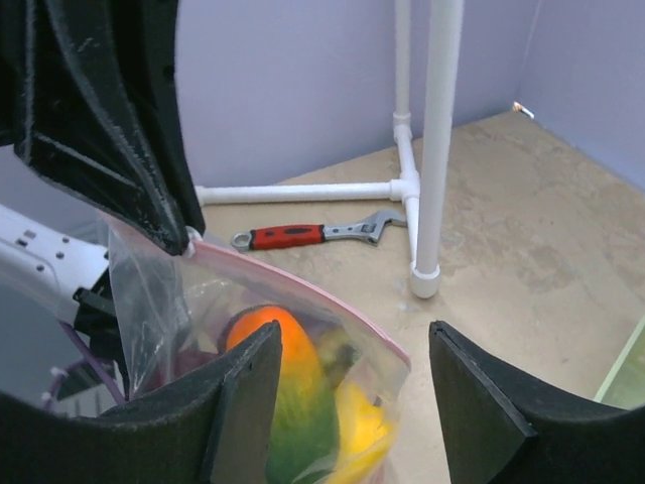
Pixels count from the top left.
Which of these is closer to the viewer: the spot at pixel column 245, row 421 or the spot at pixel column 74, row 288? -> spot at pixel column 245, row 421
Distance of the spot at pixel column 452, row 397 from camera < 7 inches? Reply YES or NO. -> YES.
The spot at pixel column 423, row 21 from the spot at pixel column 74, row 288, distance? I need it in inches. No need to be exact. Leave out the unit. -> 25
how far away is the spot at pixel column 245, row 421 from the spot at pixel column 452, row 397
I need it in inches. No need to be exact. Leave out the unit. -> 2
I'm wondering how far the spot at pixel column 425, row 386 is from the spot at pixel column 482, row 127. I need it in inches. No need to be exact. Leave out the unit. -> 22
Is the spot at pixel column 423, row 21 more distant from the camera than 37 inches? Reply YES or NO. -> NO.
